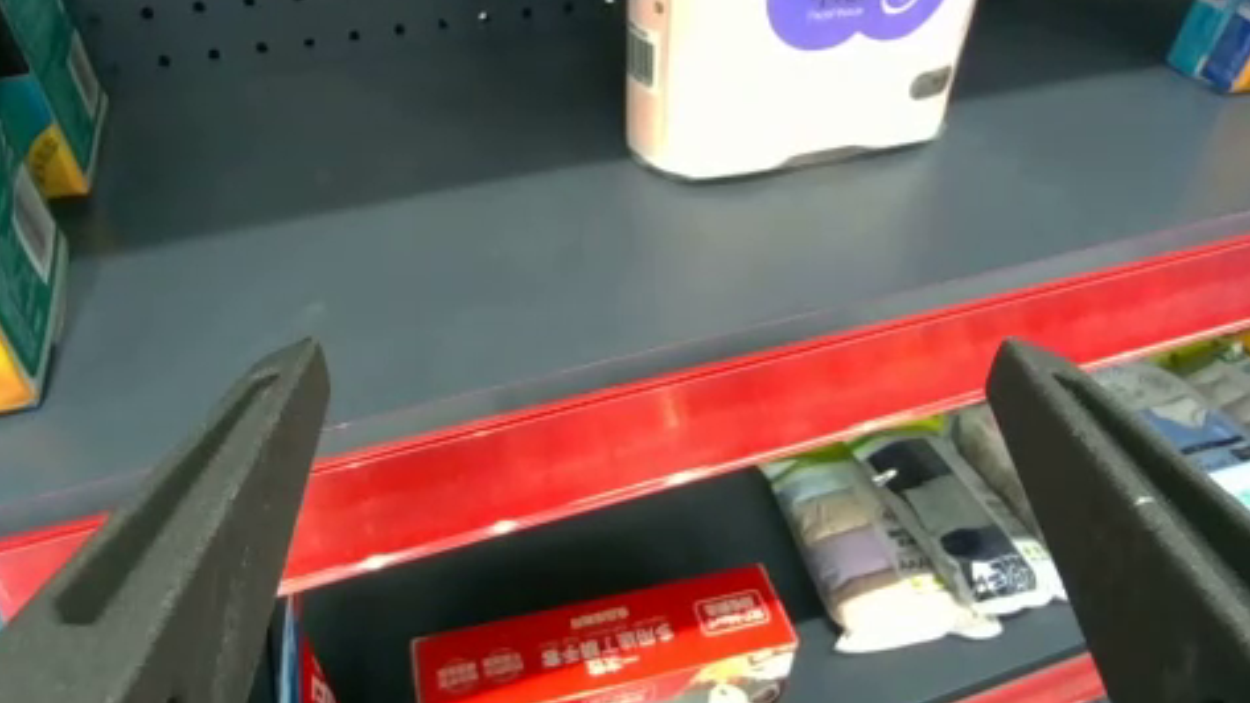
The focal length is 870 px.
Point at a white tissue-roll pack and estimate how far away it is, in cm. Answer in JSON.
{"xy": [796, 6], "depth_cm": 33.9}
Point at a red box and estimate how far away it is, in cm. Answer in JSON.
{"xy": [595, 688], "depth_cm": 52.9}
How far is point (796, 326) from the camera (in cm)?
30.7
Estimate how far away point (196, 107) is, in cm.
45.2
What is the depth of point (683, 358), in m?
0.297
